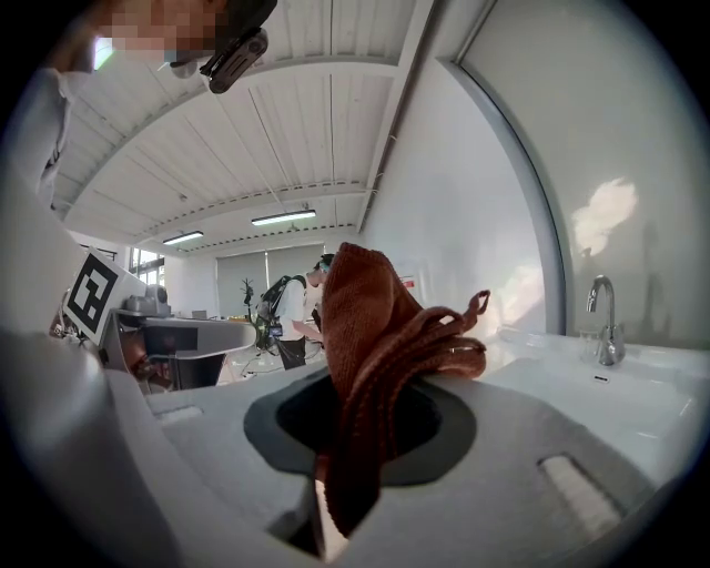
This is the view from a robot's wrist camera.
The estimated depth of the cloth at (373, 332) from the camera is 0.09 m.
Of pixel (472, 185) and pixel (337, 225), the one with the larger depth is pixel (337, 225).
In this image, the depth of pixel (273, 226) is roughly 3.68 m.
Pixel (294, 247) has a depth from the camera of 3.98 m.
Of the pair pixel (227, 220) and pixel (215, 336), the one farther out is pixel (227, 220).
